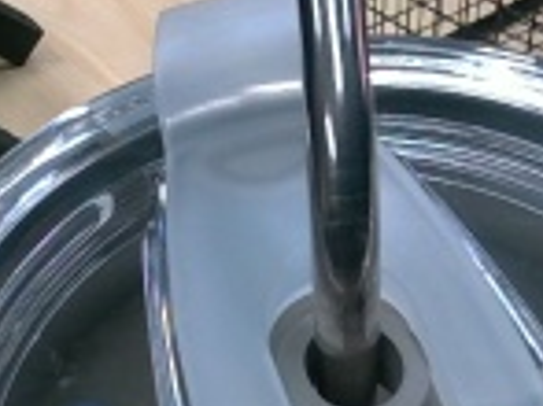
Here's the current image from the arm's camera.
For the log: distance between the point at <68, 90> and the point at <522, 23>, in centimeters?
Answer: approx. 21.9 cm
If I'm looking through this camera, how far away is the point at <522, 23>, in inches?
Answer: approx. 15.6 in
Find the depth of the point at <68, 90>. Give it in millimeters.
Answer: approx. 389 mm
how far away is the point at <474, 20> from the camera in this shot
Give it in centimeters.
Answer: approx. 40.1 cm
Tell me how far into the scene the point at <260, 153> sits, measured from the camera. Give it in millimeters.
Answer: approx. 78 mm
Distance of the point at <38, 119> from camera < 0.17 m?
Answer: no
